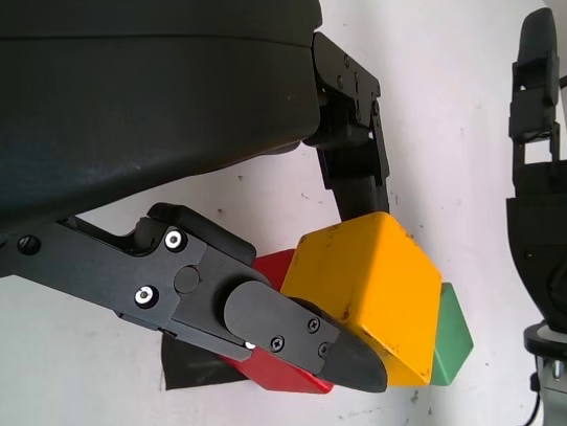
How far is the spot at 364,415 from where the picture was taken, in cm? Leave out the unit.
26
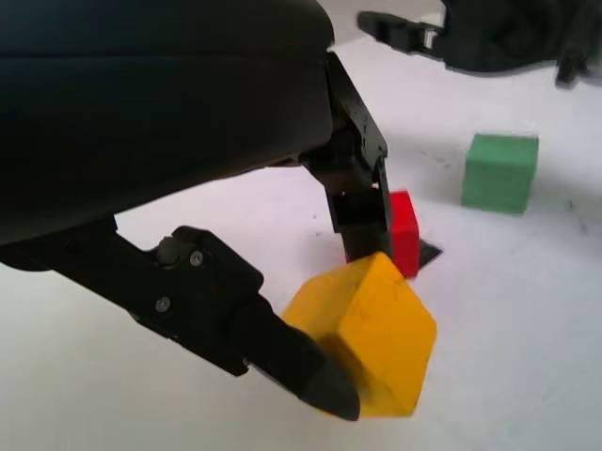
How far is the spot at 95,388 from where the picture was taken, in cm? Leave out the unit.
23
